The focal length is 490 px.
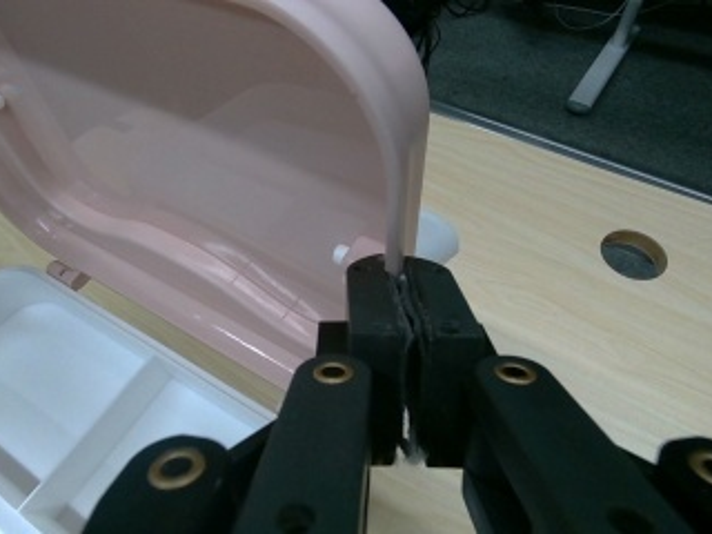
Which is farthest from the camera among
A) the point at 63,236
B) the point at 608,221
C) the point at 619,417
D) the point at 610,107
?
the point at 610,107

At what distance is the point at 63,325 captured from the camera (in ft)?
0.81

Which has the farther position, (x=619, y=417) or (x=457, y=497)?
(x=619, y=417)

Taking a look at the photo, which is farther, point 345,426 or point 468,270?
point 468,270

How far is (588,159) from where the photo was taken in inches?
55.25

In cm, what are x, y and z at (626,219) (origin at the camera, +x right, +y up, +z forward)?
(22.8, 4.0, 40.9)

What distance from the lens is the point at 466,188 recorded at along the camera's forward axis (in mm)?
437

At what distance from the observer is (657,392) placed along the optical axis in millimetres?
322

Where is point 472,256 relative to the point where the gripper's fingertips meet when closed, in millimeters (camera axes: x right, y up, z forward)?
(87, 15, 280)

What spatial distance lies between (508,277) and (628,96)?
1.50 m

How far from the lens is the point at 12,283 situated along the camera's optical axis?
9.60 inches

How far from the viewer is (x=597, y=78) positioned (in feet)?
5.11

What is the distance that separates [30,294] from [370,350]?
0.24 meters

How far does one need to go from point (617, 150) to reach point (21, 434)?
1573 millimetres

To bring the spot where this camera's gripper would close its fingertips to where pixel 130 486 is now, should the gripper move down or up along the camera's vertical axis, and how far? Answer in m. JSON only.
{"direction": "down", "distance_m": 0.017}

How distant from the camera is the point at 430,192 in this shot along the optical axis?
435mm

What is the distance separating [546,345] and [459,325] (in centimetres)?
29.4

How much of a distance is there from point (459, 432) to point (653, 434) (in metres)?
0.29

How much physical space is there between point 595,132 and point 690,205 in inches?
46.98

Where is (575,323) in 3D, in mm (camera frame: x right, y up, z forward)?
(160, -42, 354)

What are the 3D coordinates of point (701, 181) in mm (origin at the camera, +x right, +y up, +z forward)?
(956, 237, 1336)

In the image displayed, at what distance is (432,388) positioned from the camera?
0.259ft

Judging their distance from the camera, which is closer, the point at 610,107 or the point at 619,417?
the point at 619,417

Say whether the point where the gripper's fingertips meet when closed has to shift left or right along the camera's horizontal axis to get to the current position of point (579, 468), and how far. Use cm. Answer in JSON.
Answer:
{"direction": "right", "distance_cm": 1.7}

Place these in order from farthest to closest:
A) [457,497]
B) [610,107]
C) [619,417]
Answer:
[610,107] → [619,417] → [457,497]

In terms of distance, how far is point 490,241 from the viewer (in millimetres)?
401

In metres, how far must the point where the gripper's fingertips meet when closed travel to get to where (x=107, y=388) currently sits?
0.18
